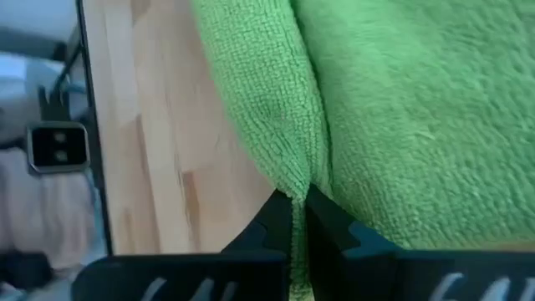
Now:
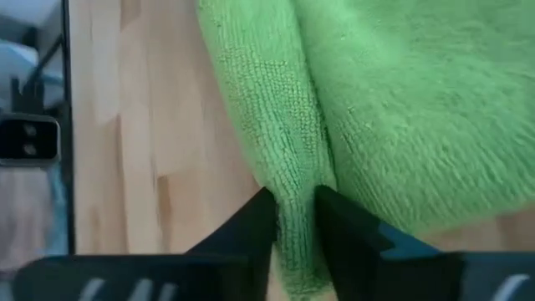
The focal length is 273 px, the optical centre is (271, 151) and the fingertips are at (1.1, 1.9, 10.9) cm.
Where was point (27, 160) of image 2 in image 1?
[59, 166]
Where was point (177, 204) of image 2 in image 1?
[204, 200]
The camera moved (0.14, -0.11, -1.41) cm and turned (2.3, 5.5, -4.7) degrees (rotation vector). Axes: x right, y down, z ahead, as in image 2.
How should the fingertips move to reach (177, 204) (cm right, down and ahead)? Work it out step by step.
Same point in image 1: (204, 200)
Lens distortion: small
Corrected for the turn = (204, 200) rotated by (-2.3, -5.5, 4.7) degrees = (170, 206)
Parallax in x = 170 - 177 = -7 px, too small to triangulate
Estimated depth ≈ 17.2 cm
Right of the camera = (x - centre x) · depth / focal length = (177 - 271) · 17.2 / 273 = -5.9 cm
Down from the camera = (y - centre y) · depth / focal length = (204 - 151) · 17.2 / 273 = 3.3 cm
From the fingertips = (right, down, depth) - fingertips = (-5.9, 3.3, 17.2) - (1.1, 1.9, 10.9) = (-7.0, 1.4, 6.3) cm
Between the fingers? no
